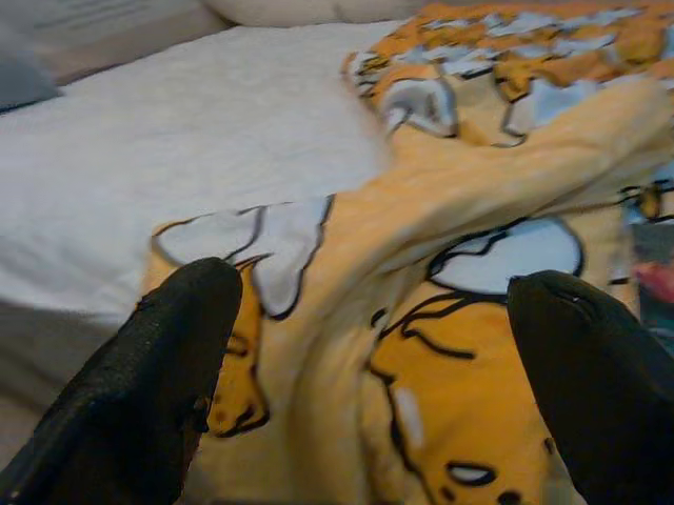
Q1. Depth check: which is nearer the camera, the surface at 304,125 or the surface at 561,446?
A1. the surface at 561,446

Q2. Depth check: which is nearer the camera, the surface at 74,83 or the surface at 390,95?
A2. the surface at 390,95

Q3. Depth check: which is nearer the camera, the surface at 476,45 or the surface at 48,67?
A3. the surface at 476,45

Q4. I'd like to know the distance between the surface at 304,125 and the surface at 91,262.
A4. 342 millimetres

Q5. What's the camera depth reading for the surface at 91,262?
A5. 474 millimetres

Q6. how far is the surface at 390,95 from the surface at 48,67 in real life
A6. 930 millimetres

